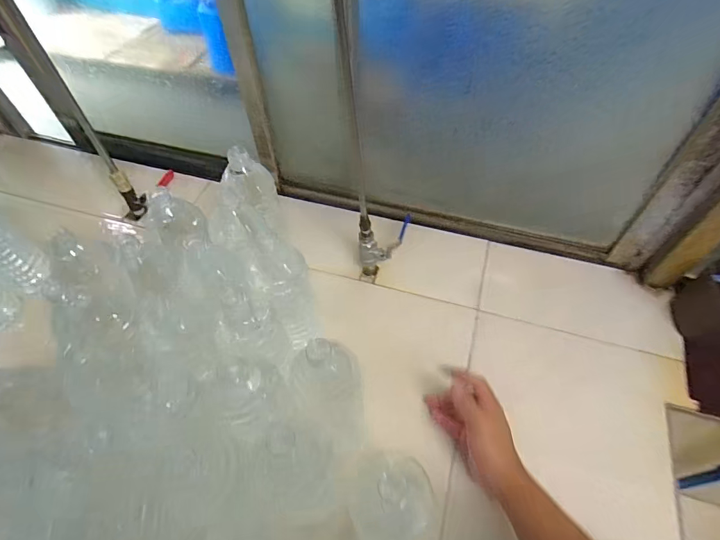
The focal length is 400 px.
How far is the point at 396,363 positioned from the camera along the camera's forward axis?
624 mm

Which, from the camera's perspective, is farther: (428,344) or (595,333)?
(595,333)

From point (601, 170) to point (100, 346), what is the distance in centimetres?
76.0

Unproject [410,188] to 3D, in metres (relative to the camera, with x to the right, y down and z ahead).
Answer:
(0.097, -0.155, 0.766)

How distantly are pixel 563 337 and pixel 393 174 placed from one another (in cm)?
44.9

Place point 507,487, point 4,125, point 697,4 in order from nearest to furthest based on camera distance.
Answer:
1. point 507,487
2. point 697,4
3. point 4,125

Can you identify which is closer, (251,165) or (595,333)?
(251,165)

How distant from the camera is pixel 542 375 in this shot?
0.785 m

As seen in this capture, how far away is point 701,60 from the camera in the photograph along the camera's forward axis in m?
0.505

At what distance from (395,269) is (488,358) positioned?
29.2 cm

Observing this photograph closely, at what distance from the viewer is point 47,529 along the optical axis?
35.6 centimetres

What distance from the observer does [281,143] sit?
792 millimetres

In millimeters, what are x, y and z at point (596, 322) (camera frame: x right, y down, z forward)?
(450, 100, 752)

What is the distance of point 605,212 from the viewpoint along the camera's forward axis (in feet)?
2.304

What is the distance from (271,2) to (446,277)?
23.79 inches

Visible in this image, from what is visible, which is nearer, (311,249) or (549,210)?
(549,210)

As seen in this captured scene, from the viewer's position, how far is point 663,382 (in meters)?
0.628

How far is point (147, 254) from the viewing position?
50.9cm

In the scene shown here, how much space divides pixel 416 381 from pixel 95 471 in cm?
40.7

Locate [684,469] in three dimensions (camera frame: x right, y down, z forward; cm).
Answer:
(58.9, 36.0, 71.3)

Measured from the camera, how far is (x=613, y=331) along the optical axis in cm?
73.7

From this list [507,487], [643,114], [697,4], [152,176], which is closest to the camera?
[507,487]

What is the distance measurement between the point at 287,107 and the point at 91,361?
1.728 feet
